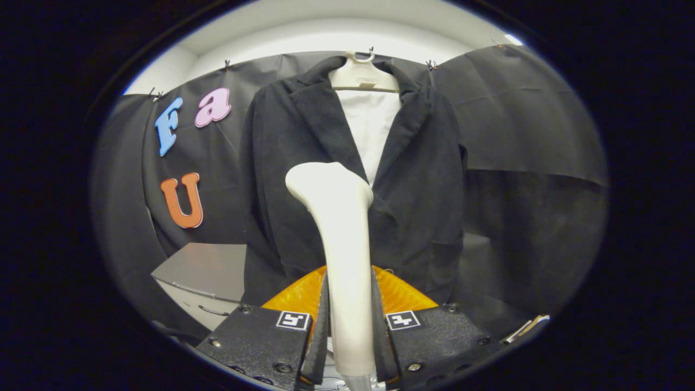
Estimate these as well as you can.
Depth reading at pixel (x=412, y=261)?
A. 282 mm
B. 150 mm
A. 282 mm
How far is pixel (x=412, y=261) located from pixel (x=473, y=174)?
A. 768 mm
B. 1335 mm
A. 768 mm
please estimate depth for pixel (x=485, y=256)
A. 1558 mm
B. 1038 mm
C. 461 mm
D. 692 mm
D. 692 mm
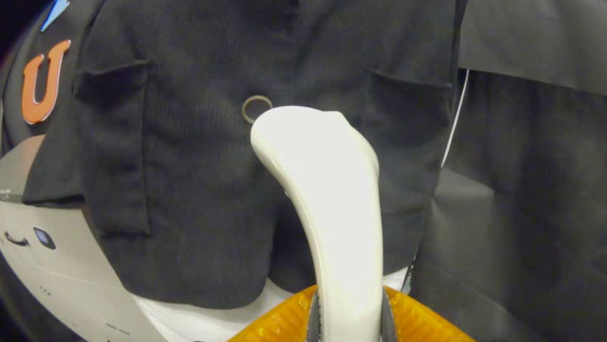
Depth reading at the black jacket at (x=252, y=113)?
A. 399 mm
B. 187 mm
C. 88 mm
B. 187 mm
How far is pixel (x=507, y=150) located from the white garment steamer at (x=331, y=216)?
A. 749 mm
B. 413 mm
A. 749 mm
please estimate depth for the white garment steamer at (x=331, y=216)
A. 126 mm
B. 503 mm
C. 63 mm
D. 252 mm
A. 126 mm
